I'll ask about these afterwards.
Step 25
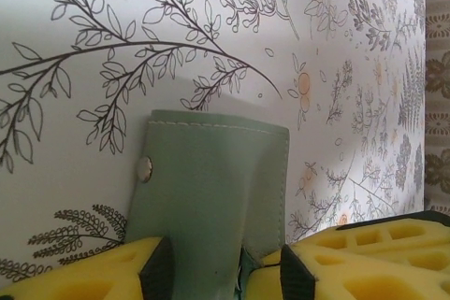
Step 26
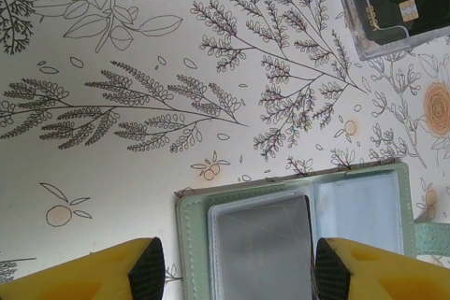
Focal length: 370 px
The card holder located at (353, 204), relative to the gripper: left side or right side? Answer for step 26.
right
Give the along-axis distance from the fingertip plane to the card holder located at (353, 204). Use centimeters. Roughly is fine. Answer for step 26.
9
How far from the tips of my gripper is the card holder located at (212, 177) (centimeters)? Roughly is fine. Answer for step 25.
2
